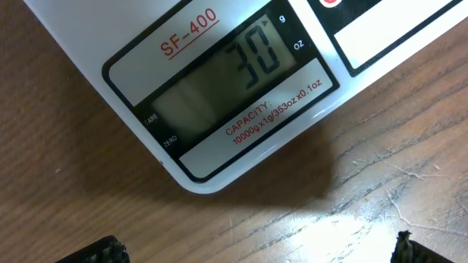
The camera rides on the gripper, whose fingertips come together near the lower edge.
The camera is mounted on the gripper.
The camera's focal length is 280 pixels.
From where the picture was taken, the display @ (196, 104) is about 0.10 metres away.
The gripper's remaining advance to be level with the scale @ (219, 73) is 0.03 metres.
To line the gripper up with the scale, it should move 0.01 metres to the left and 0.05 metres up.
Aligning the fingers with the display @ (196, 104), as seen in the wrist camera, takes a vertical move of 0.04 metres up.
